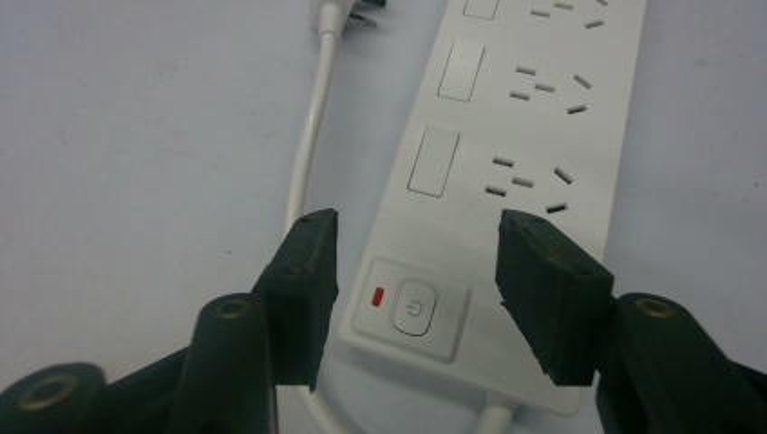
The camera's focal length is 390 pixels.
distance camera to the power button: 13.9 centimetres
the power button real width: 1.3 centimetres
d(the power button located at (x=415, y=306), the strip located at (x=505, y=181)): 5.9 centimetres
